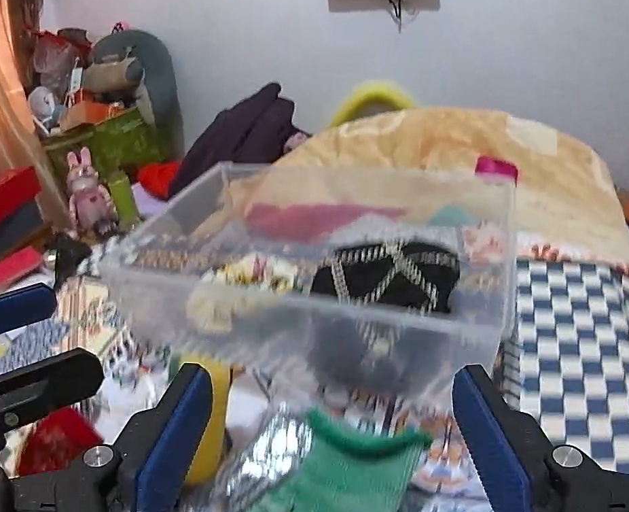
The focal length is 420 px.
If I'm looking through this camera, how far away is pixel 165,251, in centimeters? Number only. 31.7
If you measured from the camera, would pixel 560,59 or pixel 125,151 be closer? pixel 560,59
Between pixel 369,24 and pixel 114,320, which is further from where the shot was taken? pixel 369,24
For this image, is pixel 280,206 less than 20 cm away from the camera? No
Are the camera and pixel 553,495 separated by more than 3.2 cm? Yes
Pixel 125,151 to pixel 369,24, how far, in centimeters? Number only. 109.4
